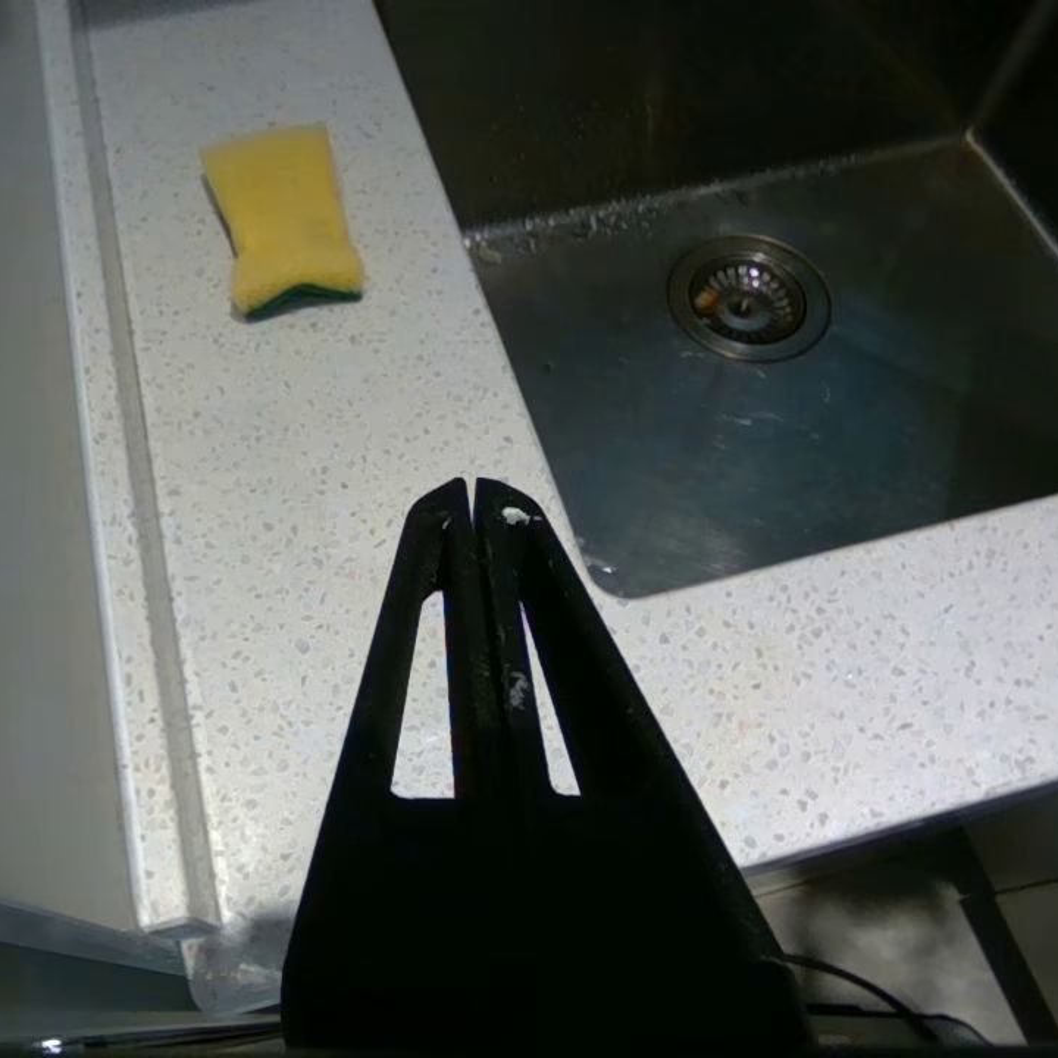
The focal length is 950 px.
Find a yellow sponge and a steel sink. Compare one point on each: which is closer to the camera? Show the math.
Yellow sponge: at (279, 213), depth ≈ 41.6 cm
Steel sink: at (776, 412), depth ≈ 65.1 cm
Comparison: 41.6 < 65.1
Answer: yellow sponge
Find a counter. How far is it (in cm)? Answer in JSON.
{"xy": [279, 440], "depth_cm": 38.1}
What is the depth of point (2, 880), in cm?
18.3
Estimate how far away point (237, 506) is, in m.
0.366
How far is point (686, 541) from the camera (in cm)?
60.8
